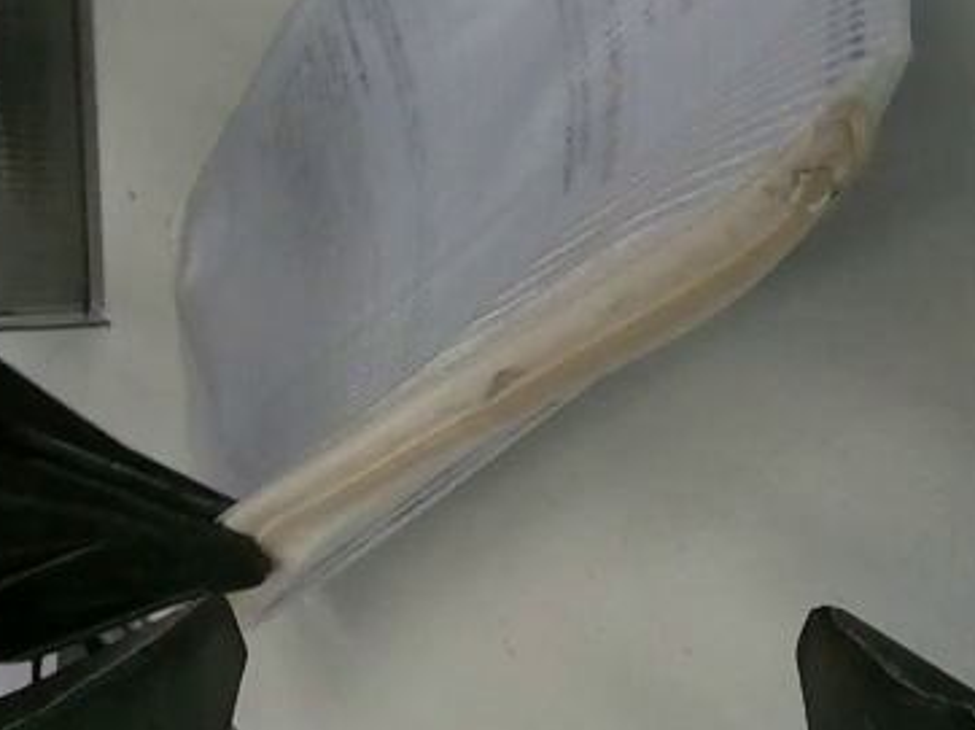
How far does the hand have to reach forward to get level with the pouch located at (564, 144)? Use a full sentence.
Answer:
The approach depth from the fingertips to the pouch located at (564, 144) is about 16.3 cm.
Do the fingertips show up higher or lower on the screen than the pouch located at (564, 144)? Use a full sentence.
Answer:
The fingertips are lower in the shot.
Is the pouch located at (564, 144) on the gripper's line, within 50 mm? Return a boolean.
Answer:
true
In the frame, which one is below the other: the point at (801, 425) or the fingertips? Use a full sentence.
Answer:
The fingertips appear below the point at (801, 425) in the frame.
